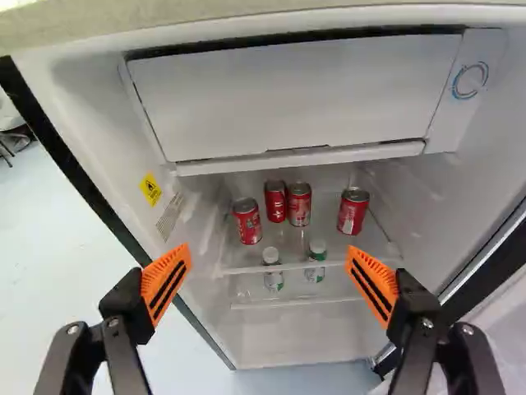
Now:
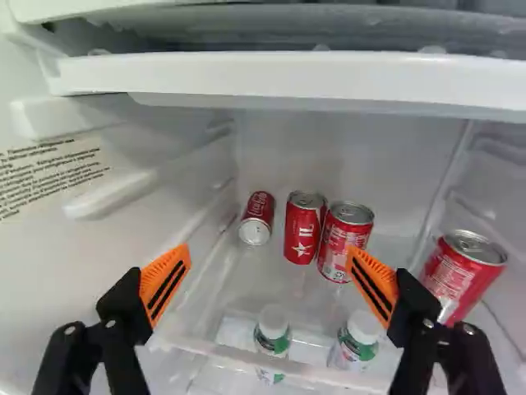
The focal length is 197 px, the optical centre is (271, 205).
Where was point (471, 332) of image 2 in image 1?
on the gripper
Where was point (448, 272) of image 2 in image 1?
[346, 209]
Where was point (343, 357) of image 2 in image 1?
[310, 263]
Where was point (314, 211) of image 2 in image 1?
[281, 192]
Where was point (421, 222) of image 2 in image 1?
[346, 181]
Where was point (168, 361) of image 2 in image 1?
[220, 287]
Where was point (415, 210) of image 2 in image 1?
[342, 174]
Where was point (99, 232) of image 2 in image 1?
[191, 225]
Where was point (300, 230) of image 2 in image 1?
[275, 204]
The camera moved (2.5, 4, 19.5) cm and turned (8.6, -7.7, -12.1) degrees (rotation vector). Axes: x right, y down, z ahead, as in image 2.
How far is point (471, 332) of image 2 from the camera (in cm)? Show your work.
In image 1: it moves with the camera, so can't triangulate
Depth by eye: about 9.6 cm
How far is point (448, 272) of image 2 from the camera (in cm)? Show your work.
In image 1: (346, 209)
Lens distortion: small
Corrected for the turn = (346, 209) rotated by (-8.6, 7.7, 12.1) degrees = (374, 260)
Disparity in x = 374 - 448 = -74 px
Pixels from centre = 374 - 271 = 103 px
Depth = (focal length * move right - pixels from centre * move ahead) / disparity = (197 * 2.5 - 103 * 19.5) / (-74) = (492.5 - 2008.5) / (-74) = -1516 / (-74) = 20.5 cm
